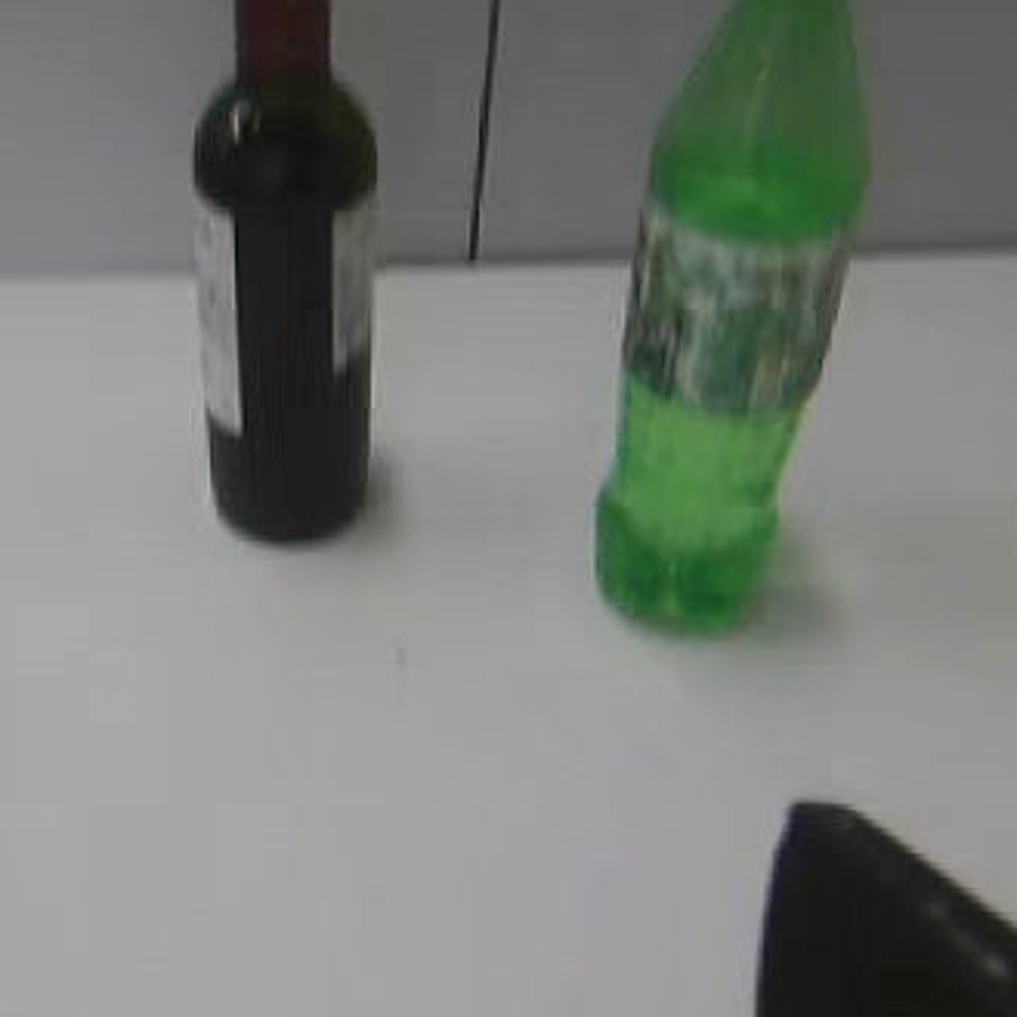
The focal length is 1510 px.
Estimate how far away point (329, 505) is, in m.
0.530
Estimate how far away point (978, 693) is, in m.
0.485
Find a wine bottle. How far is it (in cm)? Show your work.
Position in the image: (282, 153)
Edge pixels: (196, 187), (372, 187)
Apparent size = 372 - 196 = 176 px
Actual size ≈ 5.5 cm
Distance from the camera = focal length · actual size / apparent size = 1510 · 5.5 / 176 = 47.2 cm
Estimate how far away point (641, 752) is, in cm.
46.4
